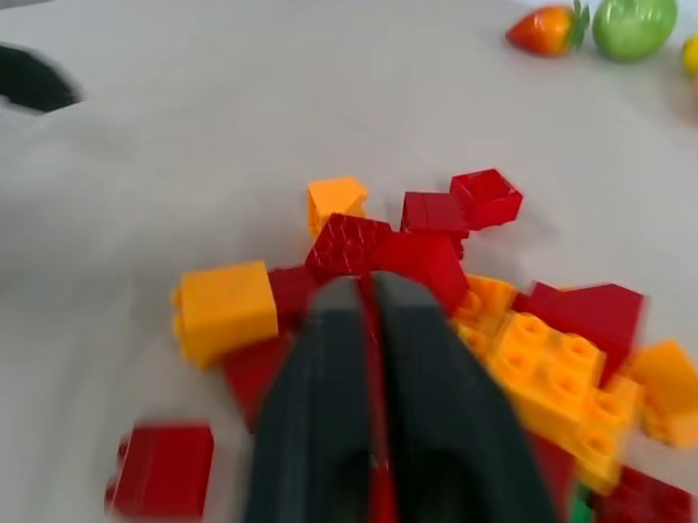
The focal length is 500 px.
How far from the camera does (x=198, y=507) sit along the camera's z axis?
0.161 metres

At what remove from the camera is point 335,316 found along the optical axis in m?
0.075

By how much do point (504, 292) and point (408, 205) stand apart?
0.070m

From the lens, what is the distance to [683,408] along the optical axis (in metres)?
0.194

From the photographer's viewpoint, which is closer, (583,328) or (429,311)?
(429,311)

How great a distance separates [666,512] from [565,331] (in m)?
0.067

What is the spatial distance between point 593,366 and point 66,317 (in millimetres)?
226

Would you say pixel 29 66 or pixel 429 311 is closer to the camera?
pixel 429 311

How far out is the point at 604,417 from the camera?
0.586 ft

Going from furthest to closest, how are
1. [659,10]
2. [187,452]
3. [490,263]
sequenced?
[659,10]
[490,263]
[187,452]

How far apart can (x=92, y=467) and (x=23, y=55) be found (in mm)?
188

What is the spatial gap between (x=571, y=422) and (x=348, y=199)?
0.148m

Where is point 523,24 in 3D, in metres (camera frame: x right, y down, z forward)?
(0.184, -0.250, 0.523)

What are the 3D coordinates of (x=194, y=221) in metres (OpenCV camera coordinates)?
(-0.089, -0.023, 0.288)

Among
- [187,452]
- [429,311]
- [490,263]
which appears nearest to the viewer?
[429,311]

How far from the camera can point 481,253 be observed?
278 mm

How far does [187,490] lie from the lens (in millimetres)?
161

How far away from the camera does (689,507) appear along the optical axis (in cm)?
16.8

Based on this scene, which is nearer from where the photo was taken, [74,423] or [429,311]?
[429,311]

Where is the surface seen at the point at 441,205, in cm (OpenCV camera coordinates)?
(4.9, -3.0, 26.6)

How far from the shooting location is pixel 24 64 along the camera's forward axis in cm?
22.9

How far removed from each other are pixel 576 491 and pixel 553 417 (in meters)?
0.027

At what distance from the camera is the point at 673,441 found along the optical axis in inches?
7.86
